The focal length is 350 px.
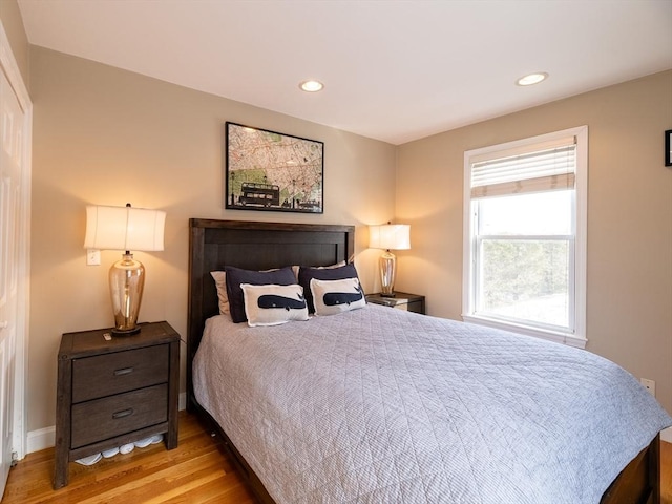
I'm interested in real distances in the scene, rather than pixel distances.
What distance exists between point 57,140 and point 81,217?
0.48 m

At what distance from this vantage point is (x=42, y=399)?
6.90 feet

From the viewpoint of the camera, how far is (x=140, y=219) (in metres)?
2.05

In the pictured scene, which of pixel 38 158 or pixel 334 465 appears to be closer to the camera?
pixel 334 465

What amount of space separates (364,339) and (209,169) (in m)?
1.75

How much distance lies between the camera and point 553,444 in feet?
3.47

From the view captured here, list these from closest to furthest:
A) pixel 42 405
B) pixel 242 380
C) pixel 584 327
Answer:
pixel 242 380 < pixel 42 405 < pixel 584 327

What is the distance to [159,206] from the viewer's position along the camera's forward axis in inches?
97.0

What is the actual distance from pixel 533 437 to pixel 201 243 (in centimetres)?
227

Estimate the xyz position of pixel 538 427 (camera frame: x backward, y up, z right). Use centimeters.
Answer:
(-109, -55, 63)

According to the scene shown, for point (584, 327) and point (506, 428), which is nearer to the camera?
point (506, 428)

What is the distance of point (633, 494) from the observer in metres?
1.49

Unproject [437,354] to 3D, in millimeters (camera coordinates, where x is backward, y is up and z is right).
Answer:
(-1733, -511, 505)

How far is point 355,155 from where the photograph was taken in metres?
3.63

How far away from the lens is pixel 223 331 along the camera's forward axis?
2.25 m

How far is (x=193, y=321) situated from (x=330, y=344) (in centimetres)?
119

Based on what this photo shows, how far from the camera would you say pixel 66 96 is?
7.02 ft

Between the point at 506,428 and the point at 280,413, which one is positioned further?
the point at 280,413

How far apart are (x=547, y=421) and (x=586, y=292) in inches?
75.2

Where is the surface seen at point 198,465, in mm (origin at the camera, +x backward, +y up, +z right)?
(-1972, -1212, -777)

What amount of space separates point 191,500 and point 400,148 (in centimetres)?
363

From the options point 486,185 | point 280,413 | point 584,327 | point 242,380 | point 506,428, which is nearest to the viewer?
point 506,428

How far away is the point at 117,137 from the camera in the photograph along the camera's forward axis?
2309 mm
